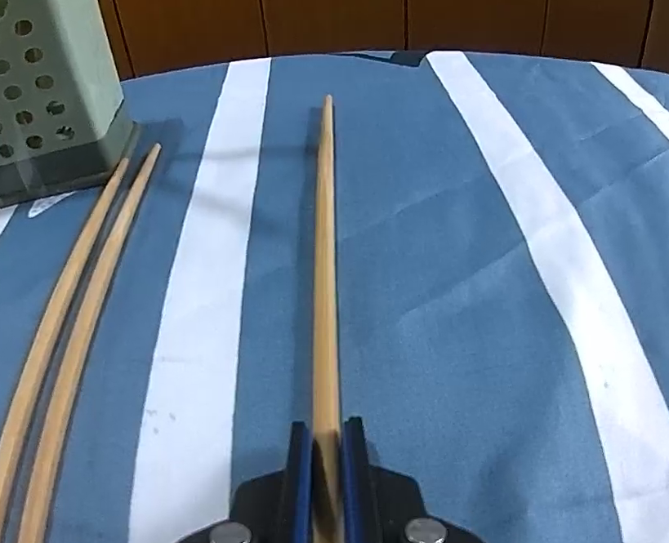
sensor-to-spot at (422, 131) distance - 9.5 in
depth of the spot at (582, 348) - 5.6 in
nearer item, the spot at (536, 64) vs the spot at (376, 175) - the spot at (376, 175)
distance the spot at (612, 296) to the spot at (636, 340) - 0.8 in
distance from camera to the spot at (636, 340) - 5.7 in
